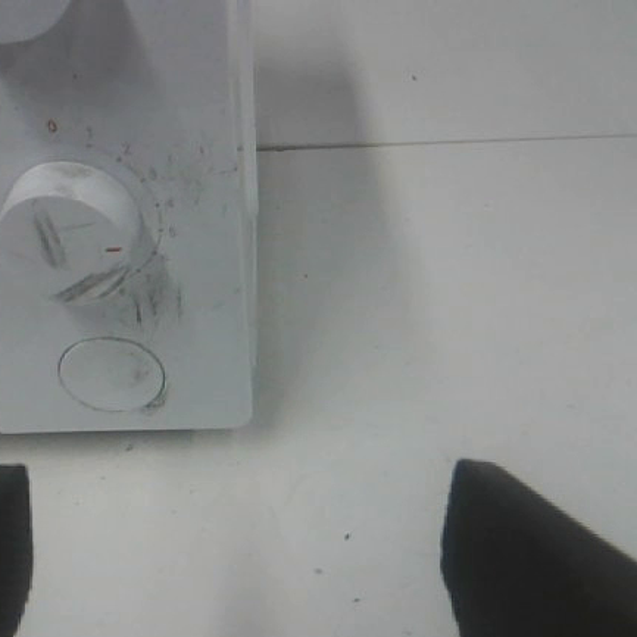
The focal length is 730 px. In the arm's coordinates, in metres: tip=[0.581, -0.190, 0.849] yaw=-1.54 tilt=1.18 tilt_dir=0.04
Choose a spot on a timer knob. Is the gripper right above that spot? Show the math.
Timer knob: pixel (68, 227)
Spot straight below the gripper: below the image
Error right in the image ≈ -0.041 m
Error up in the image ≈ 0.087 m
Image right, in the arm's axes = (cos(yaw), sin(yaw)) = (cos(-1.54), sin(-1.54)) = (0.031, -1.000)
Image up, in the arm's axes = (-sin(yaw), cos(yaw)) = (1.000, 0.031)
Move = error right × image right + error up × image up = -0.041 × (0.031, -1.000) + 0.087 × (1.000, 0.031) = (0.086, 0.044) m
Goal = tip + move = (0.581, -0.190) + (0.086, 0.044) = (0.667, -0.146) m
Distance to move = √(0.086² + 0.044²) = 0.097 m
Lined up (within 0.02 m)? 0.097 ≥ 0.02, so no
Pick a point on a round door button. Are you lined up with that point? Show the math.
Round door button: pixel (112, 372)
Spot straight below the gripper: below the image
Error right in the image ≈ -0.040 m
Error up in the image ≈ 0.100 m
Image right, in the arm's axes = (cos(yaw), sin(yaw)) = (cos(-1.54), sin(-1.54)) = (0.031, -1.000)
Image up, in the arm's axes = (-sin(yaw), cos(yaw)) = (1.000, 0.031)
Move = error right × image right + error up × image up = -0.040 × (0.031, -1.000) + 0.100 × (1.000, 0.031) = (0.099, 0.043) m
Goal = tip + move = (0.581, -0.190) + (0.099, 0.043) = (0.680, -0.147) m
Distance to move = √(0.099² + 0.043²) = 0.108 m
Lined up (within 0.02 m)? 0.108 ≥ 0.02, so no
